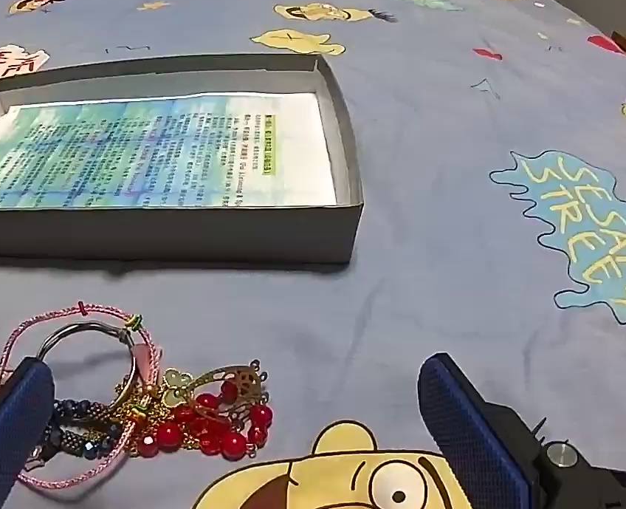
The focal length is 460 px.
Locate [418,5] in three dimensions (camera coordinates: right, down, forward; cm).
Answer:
(17.6, -37.3, 61.0)

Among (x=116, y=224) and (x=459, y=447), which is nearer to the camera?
(x=459, y=447)

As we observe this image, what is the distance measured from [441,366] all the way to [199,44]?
430 mm

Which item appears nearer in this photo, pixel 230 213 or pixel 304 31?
pixel 230 213

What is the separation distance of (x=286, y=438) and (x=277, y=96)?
0.877 ft

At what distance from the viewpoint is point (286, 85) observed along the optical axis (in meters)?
0.34

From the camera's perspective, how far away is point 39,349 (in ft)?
0.56

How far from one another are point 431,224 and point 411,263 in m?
0.04

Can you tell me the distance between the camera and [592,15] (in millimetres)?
1587

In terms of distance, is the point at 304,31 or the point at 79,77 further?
the point at 304,31

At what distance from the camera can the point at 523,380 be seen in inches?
7.21

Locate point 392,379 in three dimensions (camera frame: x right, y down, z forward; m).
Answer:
(0.033, 0.050, 0.178)

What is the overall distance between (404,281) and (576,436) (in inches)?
4.48

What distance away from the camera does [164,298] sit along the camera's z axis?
0.20 m

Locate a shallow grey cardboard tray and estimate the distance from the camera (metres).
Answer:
(119,237), 0.198 metres

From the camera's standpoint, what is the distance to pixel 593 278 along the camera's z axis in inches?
9.37

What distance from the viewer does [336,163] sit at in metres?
0.27

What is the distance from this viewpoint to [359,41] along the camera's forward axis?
1.513ft
